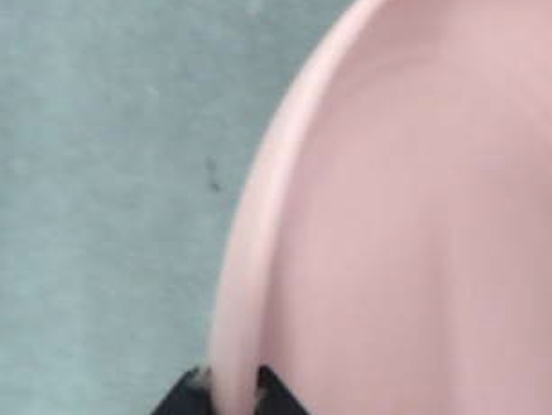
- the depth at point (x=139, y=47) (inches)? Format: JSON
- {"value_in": 16.5}
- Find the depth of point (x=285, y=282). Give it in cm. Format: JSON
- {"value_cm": 16.1}
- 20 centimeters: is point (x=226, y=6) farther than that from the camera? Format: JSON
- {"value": true}
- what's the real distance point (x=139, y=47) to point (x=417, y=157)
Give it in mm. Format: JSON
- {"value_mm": 250}
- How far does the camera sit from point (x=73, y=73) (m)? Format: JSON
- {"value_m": 0.434}
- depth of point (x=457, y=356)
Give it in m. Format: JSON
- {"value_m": 0.201}
